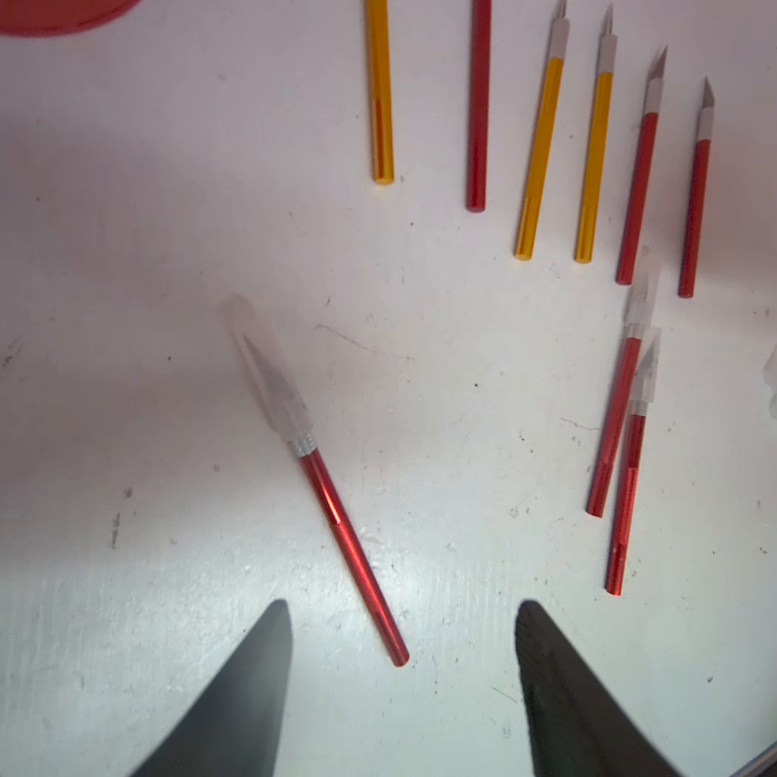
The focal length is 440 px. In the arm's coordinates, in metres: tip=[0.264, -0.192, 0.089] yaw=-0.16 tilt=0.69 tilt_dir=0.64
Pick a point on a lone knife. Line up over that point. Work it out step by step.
Lone knife: at (339, 535)
Spot straight below the gripper: (300, 529)
Gap right in the picture ~ 0.013 m
Gap up in the picture ~ -0.003 m
Picture right, in the arm's axes = (cos(yaw), sin(yaw)) = (cos(-0.16), sin(-0.16)) = (0.987, -0.159)
Picture up, in the arm's axes = (-sin(yaw), cos(yaw)) = (0.159, 0.987)
Move = gap right * picture right + gap up * picture up = 0.013 * (0.987, -0.159) + (-0.003) * (0.159, 0.987) = (0.012, -0.005) m
Goal = tip + move = (0.264, -0.192) + (0.012, -0.005) = (0.276, -0.197) m
Distance to move = sqrt(0.012**2 + (-0.005)**2) = 0.013 m
Already lined up (within 0.02 m)? 0.013 < 0.02, so yes
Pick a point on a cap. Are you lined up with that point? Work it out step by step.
Cap: at (273, 377)
Spot straight below the gripper: (300, 529)
Gap right in the picture ~ -0.010 m
Gap up in the picture ~ 0.052 m
Picture right, in the arm's axes = (cos(yaw), sin(yaw)) = (cos(-0.16), sin(-0.16)) = (0.987, -0.159)
Picture up, in the arm's axes = (-sin(yaw), cos(yaw)) = (0.159, 0.987)
Move = gap right * picture right + gap up * picture up = -0.010 * (0.987, -0.159) + 0.052 * (0.159, 0.987) = (-0.002, 0.053) m
Goal = tip + move = (0.264, -0.192) + (-0.002, 0.053) = (0.262, -0.139) m
Distance to move = sqrt((-0.002)**2 + 0.053**2) = 0.053 m
Lined up (within 0.02 m)? 0.053 >= 0.02, so no
